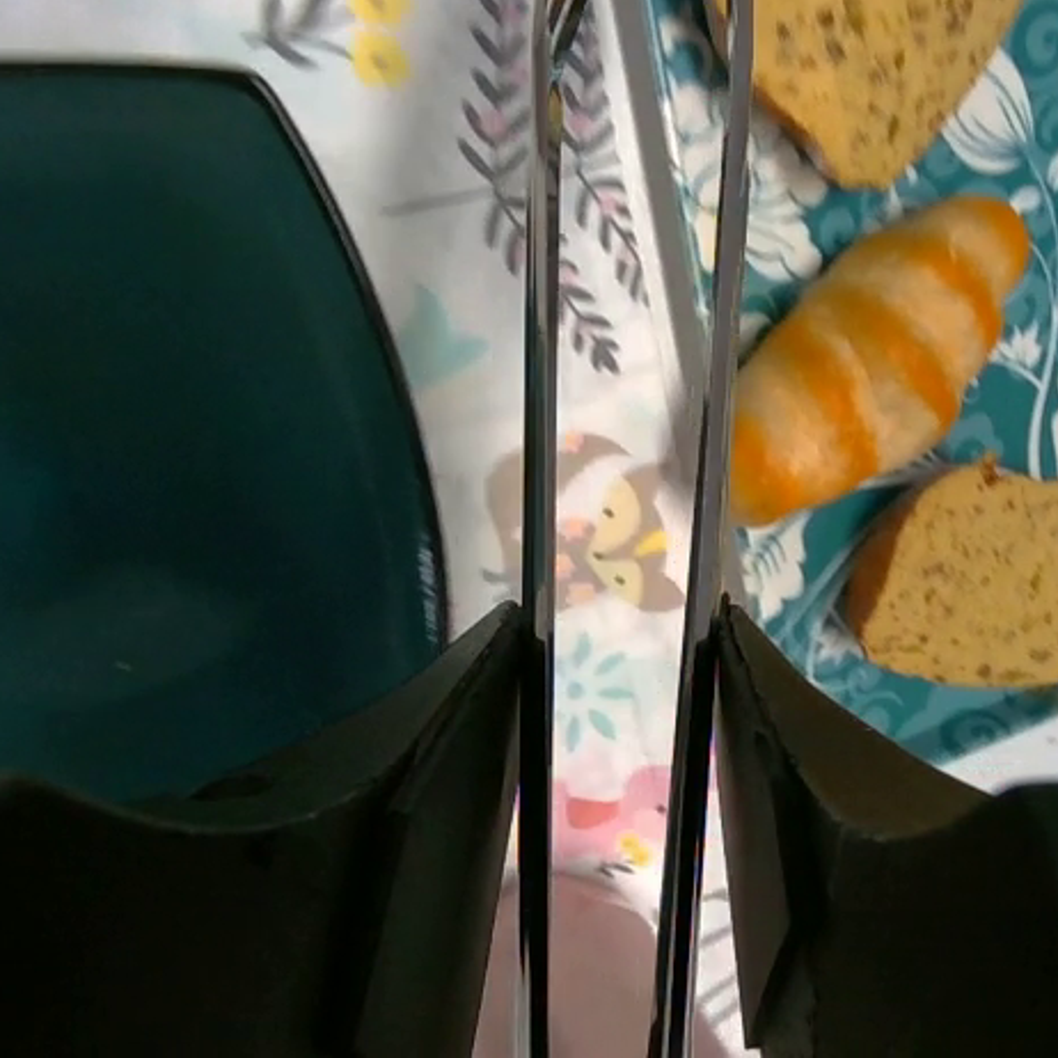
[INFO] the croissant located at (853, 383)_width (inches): 2.3
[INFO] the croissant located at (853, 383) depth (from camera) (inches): 9.8
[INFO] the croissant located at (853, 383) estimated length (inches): 5.1
